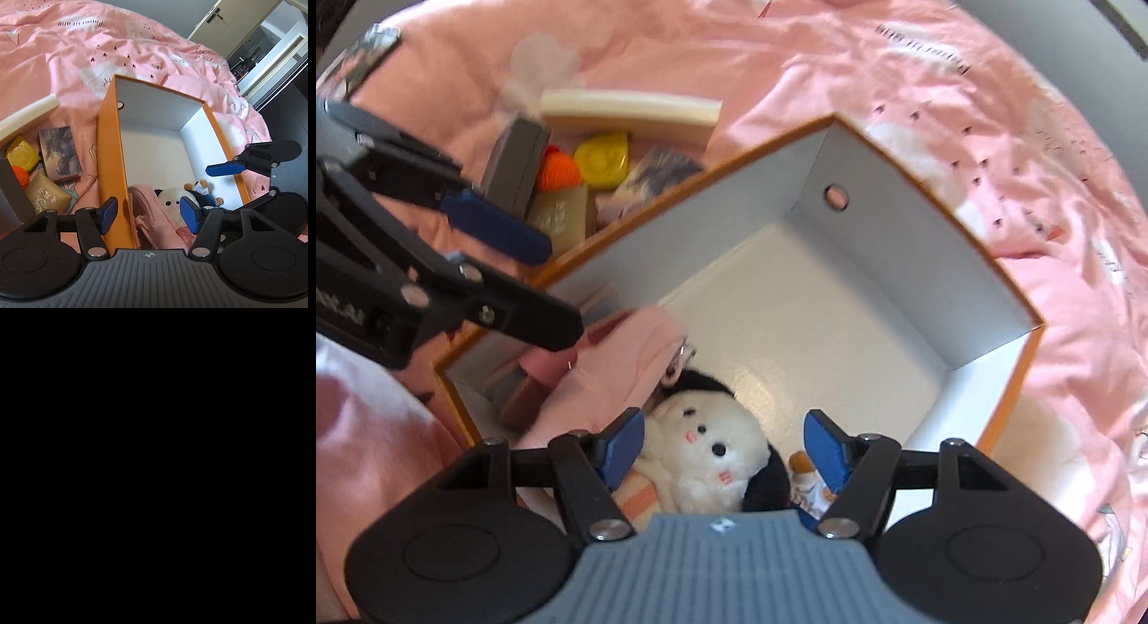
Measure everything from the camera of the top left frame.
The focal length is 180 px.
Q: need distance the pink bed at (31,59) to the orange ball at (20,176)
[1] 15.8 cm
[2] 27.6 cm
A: [2]
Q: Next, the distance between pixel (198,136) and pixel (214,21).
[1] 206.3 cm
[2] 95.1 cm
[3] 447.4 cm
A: [1]
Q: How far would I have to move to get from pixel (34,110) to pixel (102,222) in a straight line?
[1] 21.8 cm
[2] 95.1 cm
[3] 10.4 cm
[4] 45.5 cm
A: [1]
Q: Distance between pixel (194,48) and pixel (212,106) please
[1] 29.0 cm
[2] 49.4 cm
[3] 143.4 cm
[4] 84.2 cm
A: [4]
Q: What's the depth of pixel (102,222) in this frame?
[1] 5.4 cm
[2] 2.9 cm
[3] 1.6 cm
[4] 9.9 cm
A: [4]
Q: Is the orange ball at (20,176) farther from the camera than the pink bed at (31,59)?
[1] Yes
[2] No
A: [2]
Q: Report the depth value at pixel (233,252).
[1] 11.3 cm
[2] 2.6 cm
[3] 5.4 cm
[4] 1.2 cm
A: [3]
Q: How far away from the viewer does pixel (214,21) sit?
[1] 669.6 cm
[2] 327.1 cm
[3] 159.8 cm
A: [3]
